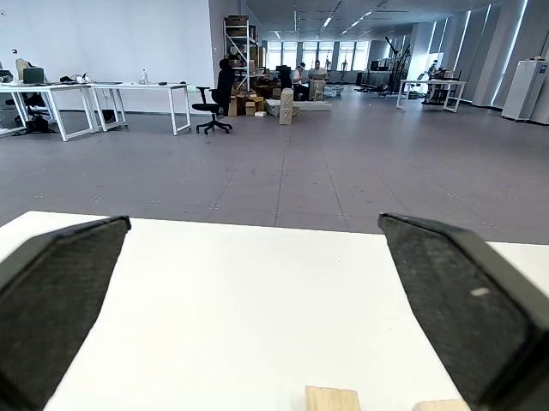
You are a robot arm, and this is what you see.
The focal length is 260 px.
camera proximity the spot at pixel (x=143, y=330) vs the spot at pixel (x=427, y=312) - the spot at pixel (x=427, y=312)
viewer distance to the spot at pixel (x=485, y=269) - 5.5 centimetres
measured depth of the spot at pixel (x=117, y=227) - 9.1 centimetres
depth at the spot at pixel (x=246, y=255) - 35.4 centimetres
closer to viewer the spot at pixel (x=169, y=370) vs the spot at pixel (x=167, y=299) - the spot at pixel (x=169, y=370)
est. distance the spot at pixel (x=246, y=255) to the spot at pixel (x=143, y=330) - 14.7 centimetres
